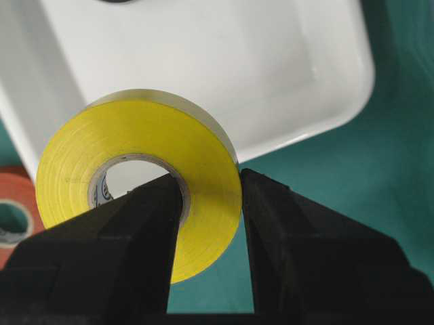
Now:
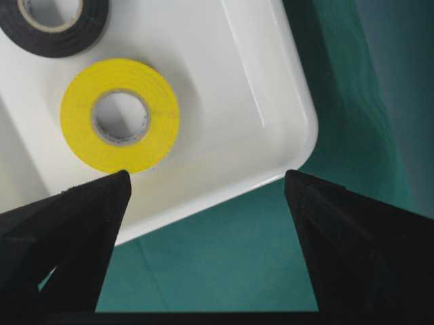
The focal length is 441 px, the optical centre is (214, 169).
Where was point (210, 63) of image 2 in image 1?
[265, 11]
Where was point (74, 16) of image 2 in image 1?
out of view
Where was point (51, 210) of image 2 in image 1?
on the gripper
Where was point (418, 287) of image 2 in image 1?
on the gripper
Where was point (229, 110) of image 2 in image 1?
[282, 59]
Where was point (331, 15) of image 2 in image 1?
out of view
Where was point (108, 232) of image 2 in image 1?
on the gripper
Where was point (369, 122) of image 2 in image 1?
[424, 74]
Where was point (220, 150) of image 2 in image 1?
[271, 100]
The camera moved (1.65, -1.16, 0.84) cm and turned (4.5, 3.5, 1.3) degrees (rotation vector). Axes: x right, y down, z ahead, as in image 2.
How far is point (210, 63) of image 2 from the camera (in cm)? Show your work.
Same point in image 1: (265, 11)
Lens distortion: small
Without the rotation = (265, 11) rotated by (-4.5, -3.5, -1.3) degrees = (234, 49)
Parallax in x = 234 − 210 = 24 px
Pixels from centre = 234 − 214 = 20 px
Depth = (focal length × move right − pixels from centre × move ahead) ÷ parallax = (441 × 1.65 − 20 × 0.84) ÷ 24 = (727.65 − 16.8) ÷ 24 = 710.85 ÷ 24 = 29.6 cm
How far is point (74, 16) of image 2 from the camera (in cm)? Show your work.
Same point in image 1: out of view, so can't triangulate
Depth ≈ 26.4 cm
